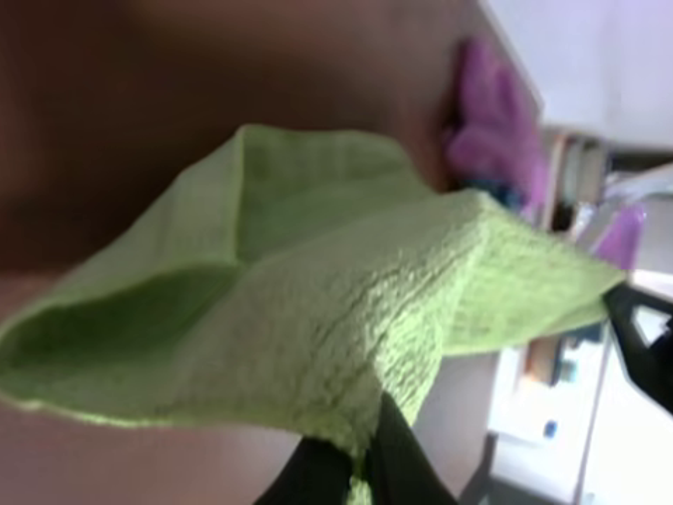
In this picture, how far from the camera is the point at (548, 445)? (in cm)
Around 324.1 centimeters.

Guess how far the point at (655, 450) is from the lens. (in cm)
Looks like 290.1 centimeters.

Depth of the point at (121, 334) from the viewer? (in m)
0.172 meters.

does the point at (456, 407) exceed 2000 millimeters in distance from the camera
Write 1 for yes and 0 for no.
0

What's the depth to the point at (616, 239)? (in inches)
Estimated at 62.8 inches.

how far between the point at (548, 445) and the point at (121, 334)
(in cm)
374.1 centimeters

